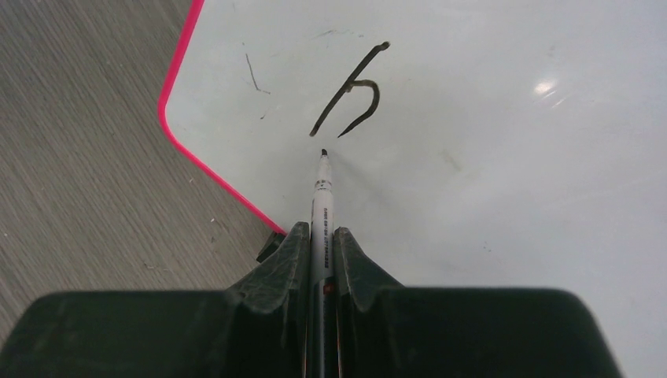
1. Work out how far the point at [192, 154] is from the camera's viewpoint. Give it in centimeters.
23.8 centimeters
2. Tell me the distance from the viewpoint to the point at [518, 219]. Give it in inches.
6.9 inches
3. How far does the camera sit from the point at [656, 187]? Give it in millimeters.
145 millimeters
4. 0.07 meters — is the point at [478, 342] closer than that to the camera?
yes
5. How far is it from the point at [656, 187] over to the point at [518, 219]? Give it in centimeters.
5.5 centimeters
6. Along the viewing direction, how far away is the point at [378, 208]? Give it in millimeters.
204 millimeters
